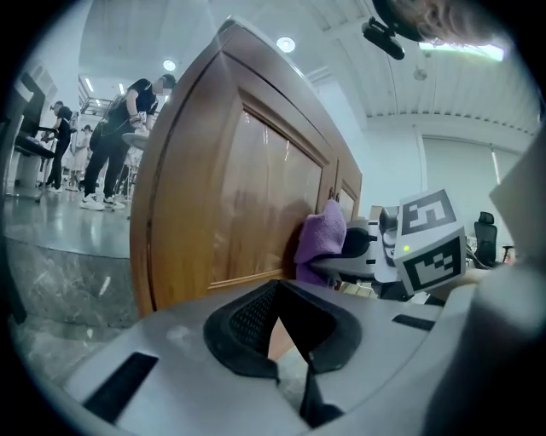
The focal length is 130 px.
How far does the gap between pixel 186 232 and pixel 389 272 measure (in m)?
0.18

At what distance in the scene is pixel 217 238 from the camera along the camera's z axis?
0.11 meters

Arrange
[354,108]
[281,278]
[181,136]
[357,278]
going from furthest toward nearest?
[354,108] → [281,278] → [357,278] → [181,136]

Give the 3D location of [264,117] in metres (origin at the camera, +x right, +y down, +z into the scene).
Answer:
(-0.012, -0.110, 0.122)

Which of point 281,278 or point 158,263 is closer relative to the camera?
point 158,263

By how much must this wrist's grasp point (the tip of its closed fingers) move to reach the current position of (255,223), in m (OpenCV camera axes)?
(-0.029, -0.046, 0.028)

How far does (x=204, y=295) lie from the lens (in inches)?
3.97

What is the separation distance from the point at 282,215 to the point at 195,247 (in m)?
0.11

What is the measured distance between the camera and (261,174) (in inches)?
5.31

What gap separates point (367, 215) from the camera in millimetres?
2010

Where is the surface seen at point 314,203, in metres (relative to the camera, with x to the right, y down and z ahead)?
(0.068, -0.022, 0.216)

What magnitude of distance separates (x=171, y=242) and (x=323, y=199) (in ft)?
0.75

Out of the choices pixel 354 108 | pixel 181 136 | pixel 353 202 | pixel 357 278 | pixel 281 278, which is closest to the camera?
pixel 181 136

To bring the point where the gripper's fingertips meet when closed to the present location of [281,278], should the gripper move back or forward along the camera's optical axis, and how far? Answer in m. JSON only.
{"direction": "forward", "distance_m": 0.064}

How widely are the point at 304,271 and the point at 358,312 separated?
0.449 feet

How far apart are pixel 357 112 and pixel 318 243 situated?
9.463 feet

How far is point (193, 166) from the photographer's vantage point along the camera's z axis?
0.08m

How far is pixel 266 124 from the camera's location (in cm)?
12.8

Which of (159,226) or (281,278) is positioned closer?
(159,226)

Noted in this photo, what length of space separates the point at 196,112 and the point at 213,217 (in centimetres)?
8.7

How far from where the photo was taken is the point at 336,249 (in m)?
0.16

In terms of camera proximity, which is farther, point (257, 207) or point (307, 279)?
point (307, 279)

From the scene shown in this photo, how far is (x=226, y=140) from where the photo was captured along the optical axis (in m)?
0.10

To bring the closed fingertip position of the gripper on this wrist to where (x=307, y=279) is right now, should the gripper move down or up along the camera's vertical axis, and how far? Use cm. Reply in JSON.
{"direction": "down", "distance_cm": 4.2}

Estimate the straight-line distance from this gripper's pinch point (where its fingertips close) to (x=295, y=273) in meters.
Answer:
0.10

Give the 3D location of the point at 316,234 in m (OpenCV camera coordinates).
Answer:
(0.055, 0.024, 0.167)

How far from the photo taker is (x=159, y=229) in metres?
0.07
